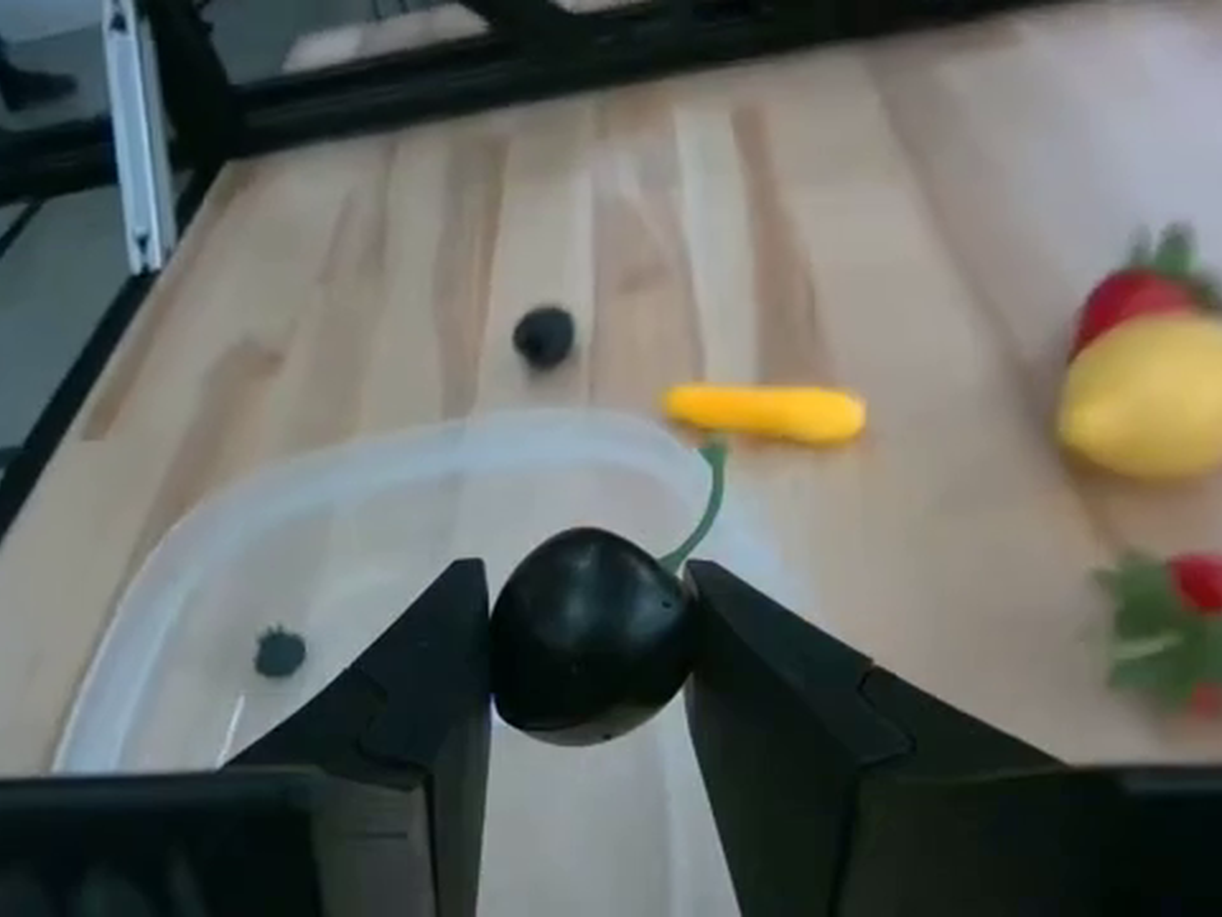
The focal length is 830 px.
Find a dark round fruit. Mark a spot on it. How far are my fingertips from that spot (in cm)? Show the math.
Where the fingertips would meet: pixel (606, 597), depth ≈ 10.9 cm
Dark round fruit: pixel (589, 632), depth ≈ 9.3 cm
Ahead = object depth - fingertip depth = 9.3 - 10.9 = -1.6 cm
Right of the fingertips ≈ -0.3 cm
Down from the fingertips ≈ 0.1 cm
Straight-line distance = √(ahead² + right² + down²) = √((-1.6)² + (-0.3)² + 0.1²) = 1.6 cm
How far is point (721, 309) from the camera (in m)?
0.321
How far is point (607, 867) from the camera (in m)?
0.196
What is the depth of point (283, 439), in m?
0.327
